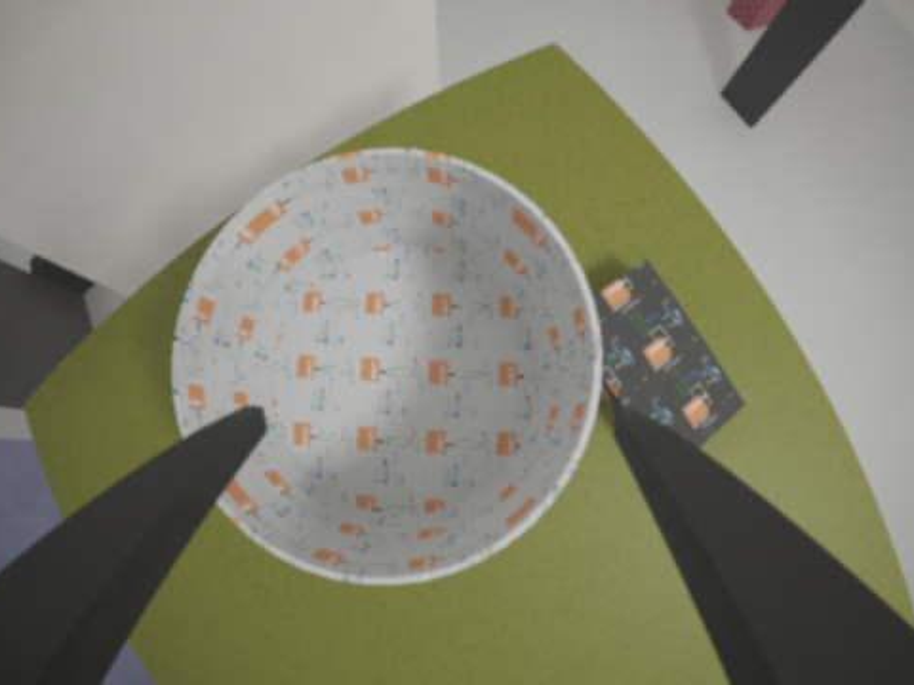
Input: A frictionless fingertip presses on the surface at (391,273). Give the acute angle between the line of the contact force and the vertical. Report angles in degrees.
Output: 0 degrees.
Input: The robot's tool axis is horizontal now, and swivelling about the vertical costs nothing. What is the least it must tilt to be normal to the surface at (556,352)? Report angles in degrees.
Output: 7 degrees.
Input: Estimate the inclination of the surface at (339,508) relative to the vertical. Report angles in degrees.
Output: 9 degrees.
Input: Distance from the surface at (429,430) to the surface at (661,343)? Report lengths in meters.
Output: 0.194m.
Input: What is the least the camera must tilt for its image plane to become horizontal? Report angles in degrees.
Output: 10 degrees.
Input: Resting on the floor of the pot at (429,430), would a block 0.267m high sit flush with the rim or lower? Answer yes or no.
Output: No.
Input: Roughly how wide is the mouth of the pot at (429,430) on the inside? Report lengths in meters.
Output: 0.241m.
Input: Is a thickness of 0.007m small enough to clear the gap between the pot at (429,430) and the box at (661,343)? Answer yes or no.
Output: Yes.
